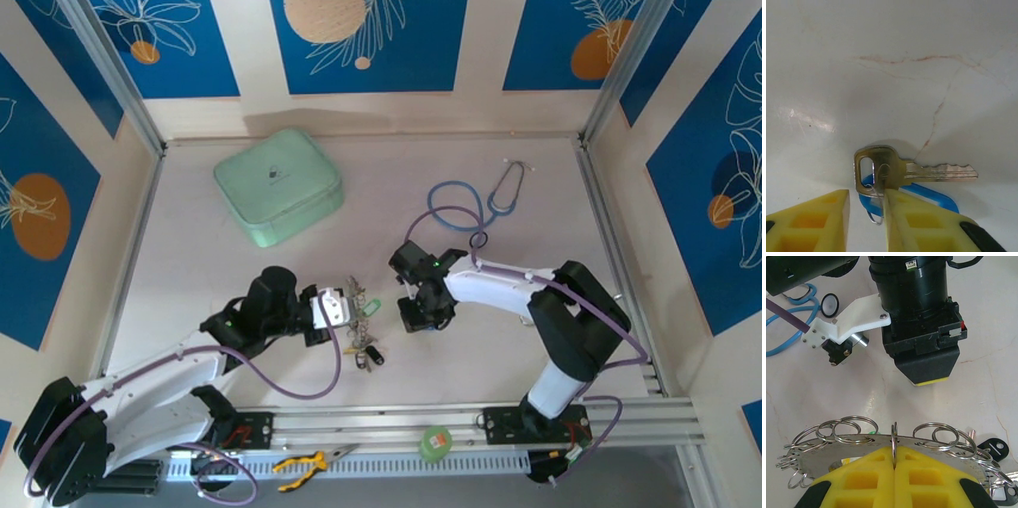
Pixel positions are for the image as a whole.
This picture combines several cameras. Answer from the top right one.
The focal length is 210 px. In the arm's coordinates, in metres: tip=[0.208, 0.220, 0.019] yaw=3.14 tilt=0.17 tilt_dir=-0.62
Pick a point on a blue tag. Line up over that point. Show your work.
Blue tag: pixel (931, 195)
Spot straight below the gripper: (868, 192)
Gap right in the image ≈ 0.030 m
Gap up in the image ≈ 0.000 m
Image right, in the arm's axes = (cos(yaw), sin(yaw)) = (cos(3.14), sin(3.14)) = (-1.000, 0.002)
Image up, in the arm's axes = (-sin(yaw), cos(yaw)) = (-0.002, -1.000)
Move = gap right · image right + gap up · image up = 0.030 · (-1.000, 0.002) + 0.000 · (-0.002, -1.000) = (-0.030, 0.000) m
Goal = tip + move = (0.208, 0.220) + (-0.030, 0.000) = (0.178, 0.220) m
Length of the move = √((-0.030)² + 0.000²) = 0.030 m
Lined up to begin with (within 0.02 m)? 0.030 ≥ 0.02, so no
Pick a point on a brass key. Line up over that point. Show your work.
Brass key: pixel (907, 170)
Spot straight below the gripper: (868, 192)
Gap right in the image ≈ 0.018 m
Gap up in the image ≈ 0.013 m
Image right, in the arm's axes = (cos(yaw), sin(yaw)) = (cos(3.14), sin(3.14)) = (-1.000, 0.002)
Image up, in the arm's axes = (-sin(yaw), cos(yaw)) = (-0.002, -1.000)
Move = gap right · image right + gap up · image up = 0.018 · (-1.000, 0.002) + 0.013 · (-0.002, -1.000) = (-0.018, -0.013) m
Goal = tip + move = (0.208, 0.220) + (-0.018, -0.013) = (0.190, 0.207) m
Length of the move = √((-0.018)² + (-0.013)²) = 0.022 m
Lined up to begin with (within 0.02 m)? 0.022 ≥ 0.02, so no
